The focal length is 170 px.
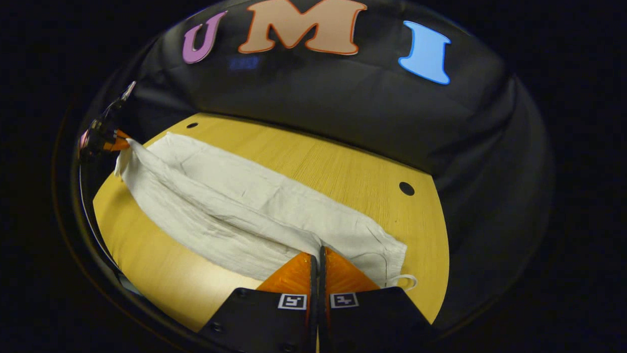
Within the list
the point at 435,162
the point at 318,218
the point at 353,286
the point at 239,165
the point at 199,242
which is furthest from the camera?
the point at 435,162

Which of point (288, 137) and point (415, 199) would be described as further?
point (288, 137)

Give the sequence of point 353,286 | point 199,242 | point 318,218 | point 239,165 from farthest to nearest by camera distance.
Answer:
1. point 239,165
2. point 318,218
3. point 199,242
4. point 353,286

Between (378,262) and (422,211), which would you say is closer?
(378,262)

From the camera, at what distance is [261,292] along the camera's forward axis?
0.211ft

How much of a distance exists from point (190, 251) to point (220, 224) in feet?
0.28

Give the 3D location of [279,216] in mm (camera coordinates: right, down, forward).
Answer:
(-58, 77, 260)

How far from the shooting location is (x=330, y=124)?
18.90 inches

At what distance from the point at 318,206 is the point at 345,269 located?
19.2cm

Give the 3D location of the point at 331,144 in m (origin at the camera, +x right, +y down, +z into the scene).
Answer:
(0.060, -0.123, 0.527)

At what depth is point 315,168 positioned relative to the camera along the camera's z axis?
0.41 m

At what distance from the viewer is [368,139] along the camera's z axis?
480 millimetres

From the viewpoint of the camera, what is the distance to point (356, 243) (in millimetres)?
238

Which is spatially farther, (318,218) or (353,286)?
(318,218)

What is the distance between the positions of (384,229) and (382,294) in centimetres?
26.1

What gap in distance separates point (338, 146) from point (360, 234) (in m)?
0.35

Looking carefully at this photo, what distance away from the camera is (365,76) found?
346 mm

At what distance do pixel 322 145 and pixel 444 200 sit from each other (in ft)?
1.99

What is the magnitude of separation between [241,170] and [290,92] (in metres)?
0.30

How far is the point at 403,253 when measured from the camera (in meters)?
0.23

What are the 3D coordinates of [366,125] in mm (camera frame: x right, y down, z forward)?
(158, -175, 447)

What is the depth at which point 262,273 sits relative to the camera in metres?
0.18

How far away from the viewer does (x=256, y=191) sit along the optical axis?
0.961 ft
